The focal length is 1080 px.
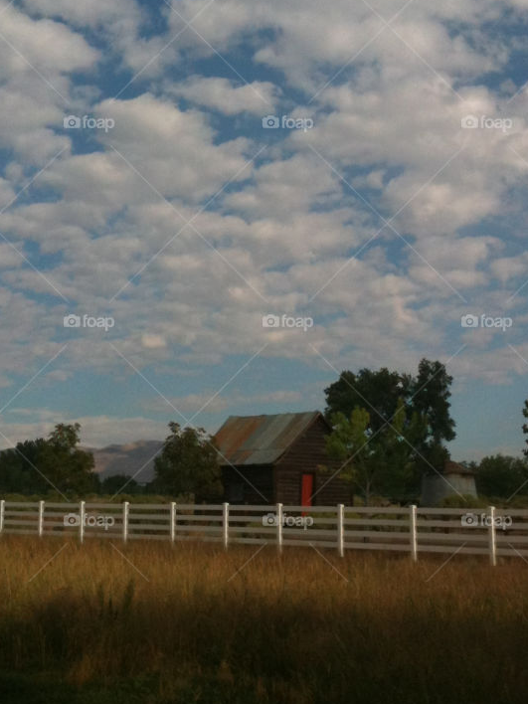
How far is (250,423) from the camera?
5568 cm

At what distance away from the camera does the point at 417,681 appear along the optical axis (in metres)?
7.88

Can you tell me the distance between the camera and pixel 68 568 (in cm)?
1671

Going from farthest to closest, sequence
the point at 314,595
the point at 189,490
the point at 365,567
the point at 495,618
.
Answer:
the point at 189,490 → the point at 365,567 → the point at 314,595 → the point at 495,618

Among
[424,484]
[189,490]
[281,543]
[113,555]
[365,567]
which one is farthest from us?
[424,484]

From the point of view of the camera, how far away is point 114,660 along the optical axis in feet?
32.9

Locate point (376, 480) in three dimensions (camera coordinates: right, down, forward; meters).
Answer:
(5.92, 6.75, 57.41)

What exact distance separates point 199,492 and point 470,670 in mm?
42934

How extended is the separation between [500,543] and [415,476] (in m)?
48.7

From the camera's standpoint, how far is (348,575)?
51.8 feet

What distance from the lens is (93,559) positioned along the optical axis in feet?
62.8

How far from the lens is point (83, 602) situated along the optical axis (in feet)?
39.8

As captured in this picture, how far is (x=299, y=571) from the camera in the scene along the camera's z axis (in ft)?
54.3

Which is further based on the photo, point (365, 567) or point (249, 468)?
point (249, 468)

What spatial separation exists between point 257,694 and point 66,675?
2.10 m

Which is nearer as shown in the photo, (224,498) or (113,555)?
(113,555)

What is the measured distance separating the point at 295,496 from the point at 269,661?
135ft

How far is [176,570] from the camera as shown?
16175mm

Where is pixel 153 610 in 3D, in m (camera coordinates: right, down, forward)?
(-1.16, 2.71, 11.61)

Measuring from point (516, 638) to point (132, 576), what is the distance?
7.35 meters

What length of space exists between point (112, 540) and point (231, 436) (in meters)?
27.6

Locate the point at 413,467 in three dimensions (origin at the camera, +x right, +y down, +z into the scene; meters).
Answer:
(8.42, 6.50, 61.46)

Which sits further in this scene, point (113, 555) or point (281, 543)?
point (281, 543)
